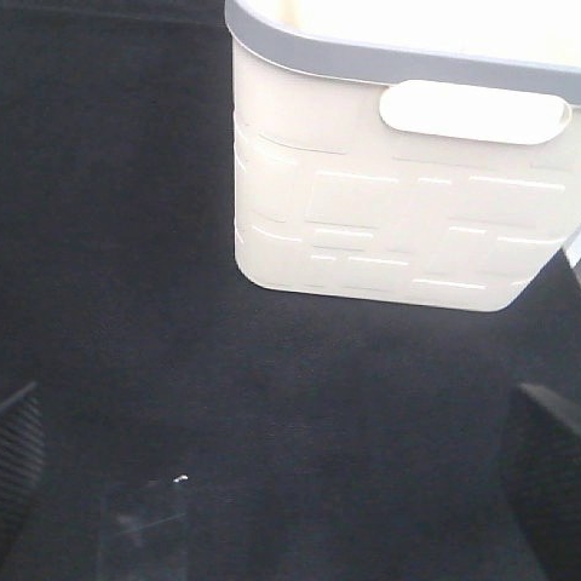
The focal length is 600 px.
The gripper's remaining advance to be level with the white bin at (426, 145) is 211 mm.
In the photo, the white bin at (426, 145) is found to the right of the gripper.
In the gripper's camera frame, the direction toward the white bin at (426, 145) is up.
